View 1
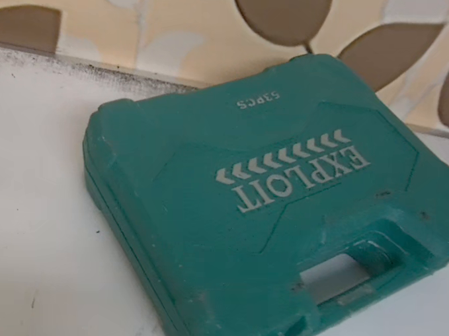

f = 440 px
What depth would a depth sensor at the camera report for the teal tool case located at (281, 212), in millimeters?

roughly 302 mm

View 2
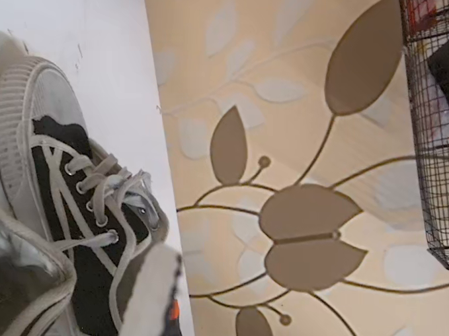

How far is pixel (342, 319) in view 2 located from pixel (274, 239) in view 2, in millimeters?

roughly 145 mm

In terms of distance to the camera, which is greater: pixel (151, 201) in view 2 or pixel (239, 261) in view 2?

pixel (239, 261) in view 2

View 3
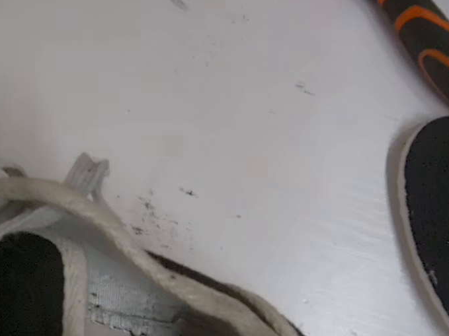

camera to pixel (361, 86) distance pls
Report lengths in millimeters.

roughly 255 mm

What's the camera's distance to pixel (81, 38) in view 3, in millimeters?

roughly 223 mm

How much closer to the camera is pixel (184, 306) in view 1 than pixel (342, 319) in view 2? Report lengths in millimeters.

454 mm

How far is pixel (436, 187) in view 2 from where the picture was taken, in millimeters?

roughly 649 mm

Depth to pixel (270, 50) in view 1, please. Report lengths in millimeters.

roughly 468 mm

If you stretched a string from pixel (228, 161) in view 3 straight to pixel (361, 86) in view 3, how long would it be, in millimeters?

roughly 77 mm

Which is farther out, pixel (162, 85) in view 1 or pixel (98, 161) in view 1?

pixel (162, 85) in view 1

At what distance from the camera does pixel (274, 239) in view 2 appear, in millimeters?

roughly 715 mm

